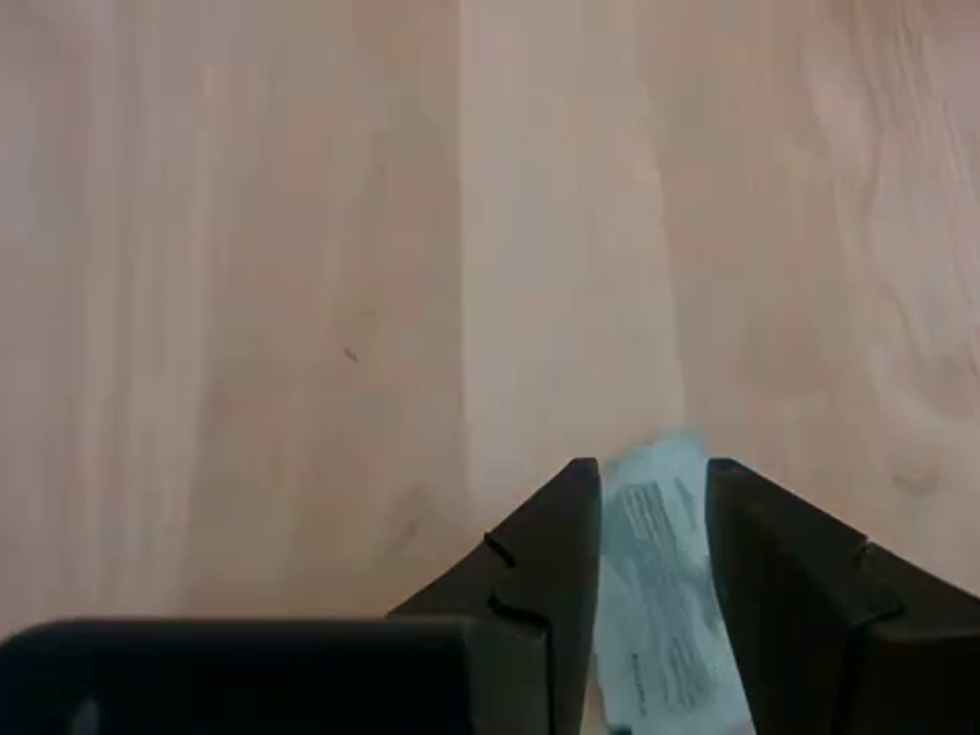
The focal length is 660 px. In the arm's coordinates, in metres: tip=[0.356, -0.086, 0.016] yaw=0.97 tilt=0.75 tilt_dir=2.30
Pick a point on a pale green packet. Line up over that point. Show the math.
Pale green packet: at (670, 680)
Going straight down, the gripper lands at: (607, 508)
Offset right in the image ~ 0.013 m
Offset up in the image ~ -0.033 m
Image right, in the arm's axes = (cos(yaw), sin(yaw)) = (cos(0.97), sin(0.97)) = (0.565, 0.825)
Image up, in the arm's axes = (-sin(yaw), cos(yaw)) = (-0.825, 0.565)
Move = offset right * image right + offset up * image up = 0.013 * (0.565, 0.825) + (-0.033) * (-0.825, 0.565) = (0.035, -0.008) m
New position = tip + move = (0.356, -0.086) + (0.035, -0.008) = (0.391, -0.094) m
Length of the move = sqrt(0.035**2 + (-0.008)**2) = 0.036 m
Lined up already (within 0.02 m)? 0.036 >= 0.02, so no
